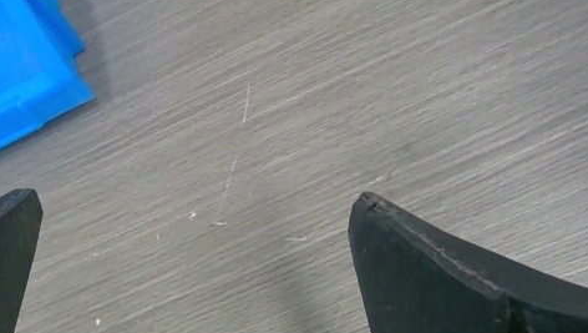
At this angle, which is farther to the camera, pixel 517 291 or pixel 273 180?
pixel 273 180

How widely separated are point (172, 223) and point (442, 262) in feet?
0.84

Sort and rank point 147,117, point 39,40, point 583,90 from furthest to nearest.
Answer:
point 147,117 → point 583,90 → point 39,40

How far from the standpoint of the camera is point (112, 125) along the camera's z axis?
1.190 feet

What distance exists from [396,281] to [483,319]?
3.5cm

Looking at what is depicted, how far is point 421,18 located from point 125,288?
0.834ft

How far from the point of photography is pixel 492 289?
88 mm

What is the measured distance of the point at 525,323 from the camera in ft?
0.25

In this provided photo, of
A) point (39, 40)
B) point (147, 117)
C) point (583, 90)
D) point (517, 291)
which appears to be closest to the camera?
point (517, 291)

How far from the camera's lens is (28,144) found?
0.37 m

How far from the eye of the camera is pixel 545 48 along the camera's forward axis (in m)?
0.34

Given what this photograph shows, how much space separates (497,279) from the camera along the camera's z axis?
0.303 ft

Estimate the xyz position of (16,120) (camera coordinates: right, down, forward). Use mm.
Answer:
(-182, -30, 329)

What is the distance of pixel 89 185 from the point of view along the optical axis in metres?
0.35

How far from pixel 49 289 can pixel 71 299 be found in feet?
0.06

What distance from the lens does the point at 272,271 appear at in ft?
1.04

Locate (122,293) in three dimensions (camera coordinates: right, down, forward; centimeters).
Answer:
(-10.6, 7.8, 32.2)

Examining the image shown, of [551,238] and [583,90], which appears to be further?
[583,90]

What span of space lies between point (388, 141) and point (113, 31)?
216 mm

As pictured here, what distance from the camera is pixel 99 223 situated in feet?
1.11

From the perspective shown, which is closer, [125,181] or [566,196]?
[566,196]

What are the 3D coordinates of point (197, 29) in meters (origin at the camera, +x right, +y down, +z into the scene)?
(-0.070, -0.099, 0.380)

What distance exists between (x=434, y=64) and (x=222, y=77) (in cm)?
13.5
